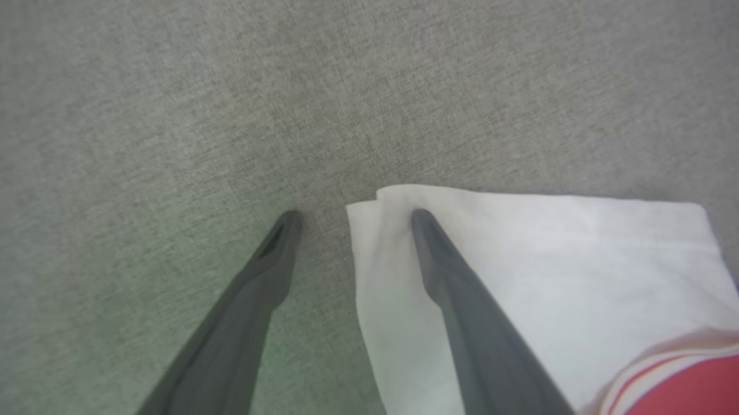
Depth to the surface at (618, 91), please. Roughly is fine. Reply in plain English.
The distance between the lens and the surface at (618, 91) is 11 cm.
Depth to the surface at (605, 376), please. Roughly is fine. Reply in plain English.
The distance between the lens and the surface at (605, 376) is 11 cm.
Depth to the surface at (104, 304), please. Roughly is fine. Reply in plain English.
The distance between the lens and the surface at (104, 304) is 10 cm.
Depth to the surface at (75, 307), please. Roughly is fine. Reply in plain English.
The distance between the lens and the surface at (75, 307) is 10 cm.
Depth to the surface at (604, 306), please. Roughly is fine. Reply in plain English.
The distance between the lens and the surface at (604, 306) is 11 cm.
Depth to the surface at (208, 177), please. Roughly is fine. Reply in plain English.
The distance between the lens and the surface at (208, 177) is 10 cm.
